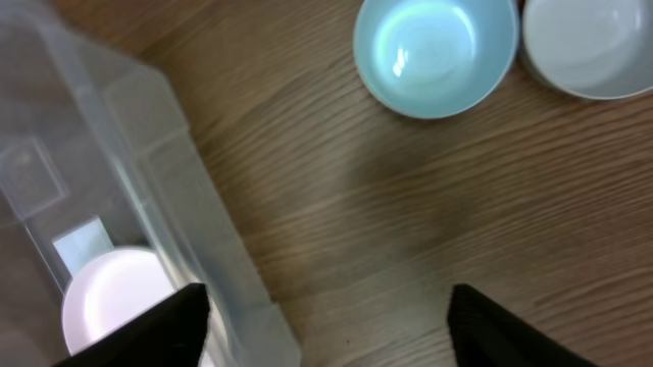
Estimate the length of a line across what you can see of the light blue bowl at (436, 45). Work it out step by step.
Actual size: about 12.2 cm
Opposite edges: (355, 59), (512, 59)
Size in the image = 512 - 355 = 157 px
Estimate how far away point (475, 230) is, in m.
0.31
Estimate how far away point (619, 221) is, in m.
0.29
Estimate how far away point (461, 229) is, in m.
0.31
